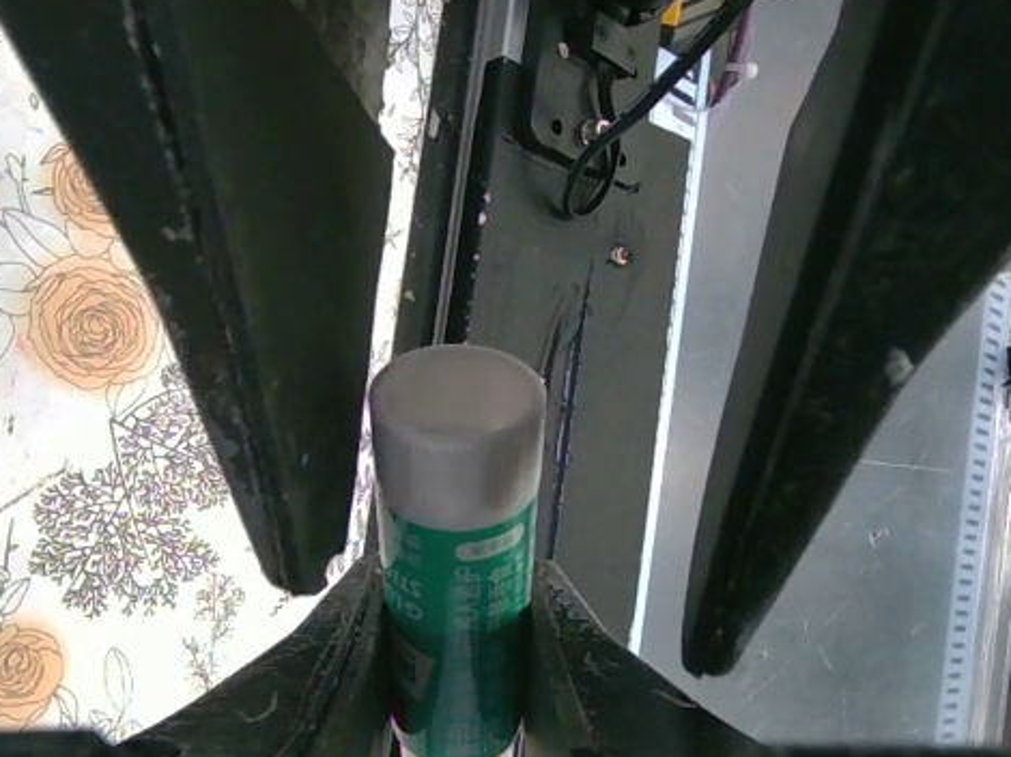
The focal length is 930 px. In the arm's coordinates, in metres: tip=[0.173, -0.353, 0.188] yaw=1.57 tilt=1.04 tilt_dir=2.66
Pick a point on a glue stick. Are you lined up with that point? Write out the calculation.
Glue stick: at (457, 394)
Where the gripper would land, going straight down: (110, 522)
Offset right in the image ≈ -0.029 m, after correcting for the viewing angle (in raw pixels, the point is right of the landing spot)
Offset up in the image ≈ 0.026 m
Image right, in the arm's axes = (cos(yaw), sin(yaw)) = (cos(1.57), sin(1.57)) = (0.001, 1.000)
Image up, in the arm's axes = (-sin(yaw), cos(yaw)) = (-1.000, 0.001)
Move = offset right · image right + offset up · image up = -0.029 · (0.001, 1.000) + 0.026 · (-1.000, 0.001) = (-0.026, -0.029) m
Goal = tip + move = (0.173, -0.353) + (-0.026, -0.029) = (0.147, -0.382) m
Distance to move = √((-0.026)² + (-0.029)²) = 0.039 m
Lined up (within 0.02 m)? 0.039 ≥ 0.02, so no
